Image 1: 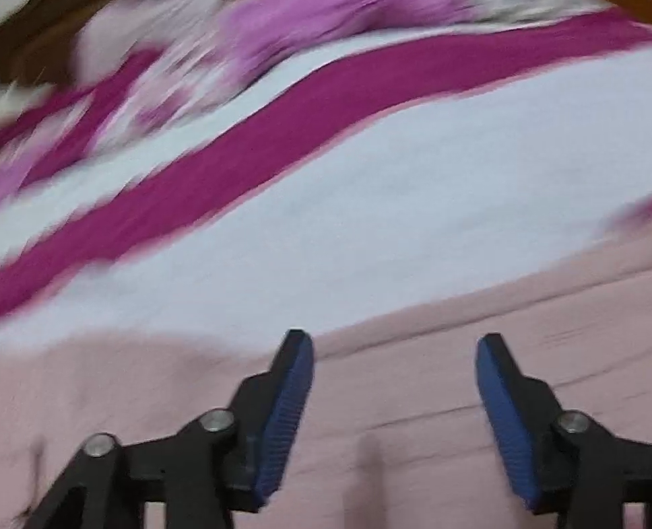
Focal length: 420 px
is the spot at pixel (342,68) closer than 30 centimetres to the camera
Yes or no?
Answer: No
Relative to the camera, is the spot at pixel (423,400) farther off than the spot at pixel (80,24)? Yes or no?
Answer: No
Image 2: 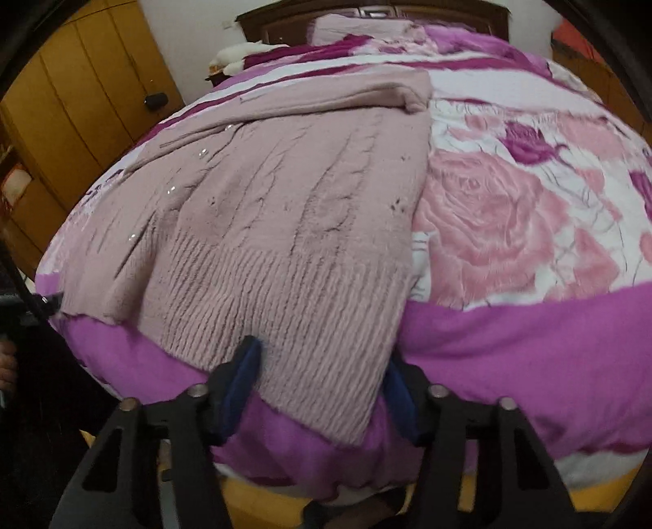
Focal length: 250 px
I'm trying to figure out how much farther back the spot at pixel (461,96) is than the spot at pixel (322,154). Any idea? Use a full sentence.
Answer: The additional distance from the camera to the spot at pixel (461,96), beyond the spot at pixel (322,154), is 4.4 centimetres.
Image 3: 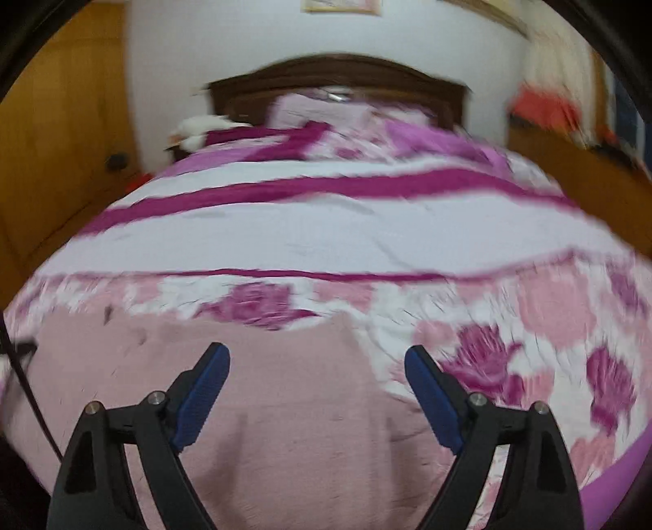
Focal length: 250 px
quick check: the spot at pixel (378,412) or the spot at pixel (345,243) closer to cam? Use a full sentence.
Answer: Measured from the camera, the closer of the spot at pixel (378,412) and the spot at pixel (345,243) is the spot at pixel (378,412).
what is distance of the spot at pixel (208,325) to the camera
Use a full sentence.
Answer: In this image, the depth of the spot at pixel (208,325) is roughly 21.5 centimetres.
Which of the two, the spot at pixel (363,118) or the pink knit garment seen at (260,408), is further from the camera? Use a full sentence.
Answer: Seen from the camera, of the spot at pixel (363,118) and the pink knit garment seen at (260,408) the further one is the spot at pixel (363,118).
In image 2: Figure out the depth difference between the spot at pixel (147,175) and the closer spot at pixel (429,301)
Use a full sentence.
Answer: The distance from the camera to the spot at pixel (147,175) exceeds that to the spot at pixel (429,301) by 15.4 centimetres.
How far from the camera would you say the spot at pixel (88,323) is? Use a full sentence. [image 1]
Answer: Along the camera's viewing axis, the spot at pixel (88,323) is 29.0 centimetres out.
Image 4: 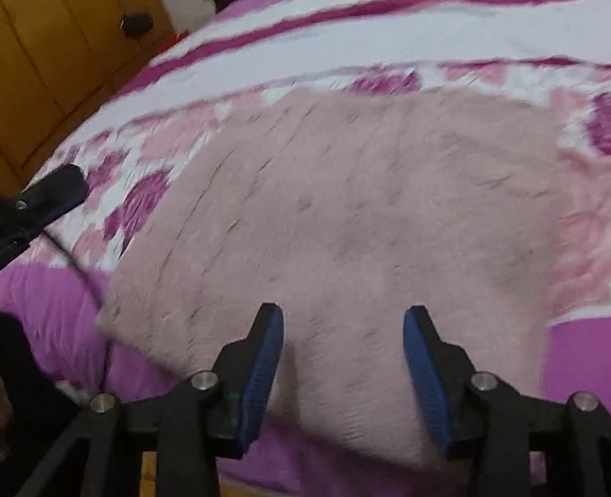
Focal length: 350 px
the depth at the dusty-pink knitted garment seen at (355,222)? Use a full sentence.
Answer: The dusty-pink knitted garment seen at (355,222) appears at a camera distance of 17.1 centimetres.
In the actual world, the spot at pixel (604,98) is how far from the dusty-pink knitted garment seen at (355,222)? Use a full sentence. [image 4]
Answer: The segment joining the spot at pixel (604,98) and the dusty-pink knitted garment seen at (355,222) has a length of 23.8 centimetres.
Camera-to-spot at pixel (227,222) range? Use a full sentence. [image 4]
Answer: In camera coordinates, the spot at pixel (227,222) has a depth of 20.1 centimetres.
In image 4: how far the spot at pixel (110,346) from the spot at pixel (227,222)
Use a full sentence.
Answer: Between the spot at pixel (110,346) and the spot at pixel (227,222), the distance is 13.0 centimetres.
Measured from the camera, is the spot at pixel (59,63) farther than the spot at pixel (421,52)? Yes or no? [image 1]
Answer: Yes
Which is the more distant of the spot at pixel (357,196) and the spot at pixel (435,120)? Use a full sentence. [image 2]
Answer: When the spot at pixel (357,196) and the spot at pixel (435,120) are compared by camera distance, the farther is the spot at pixel (435,120).
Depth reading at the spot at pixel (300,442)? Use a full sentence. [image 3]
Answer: The camera is separated from the spot at pixel (300,442) by 13.0 centimetres.
